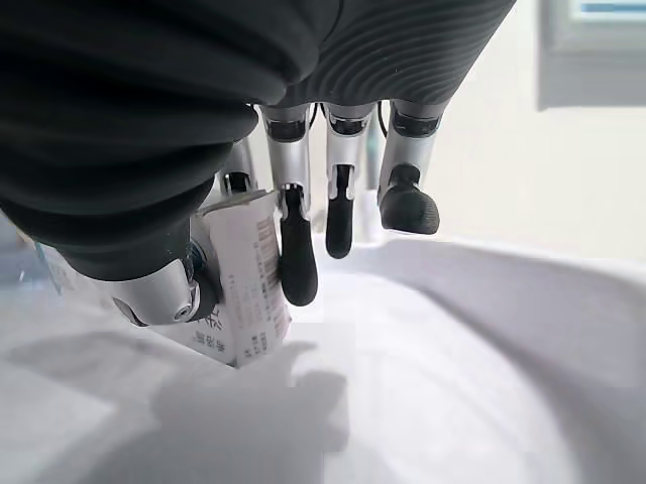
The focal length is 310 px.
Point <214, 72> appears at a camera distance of 51 mm.
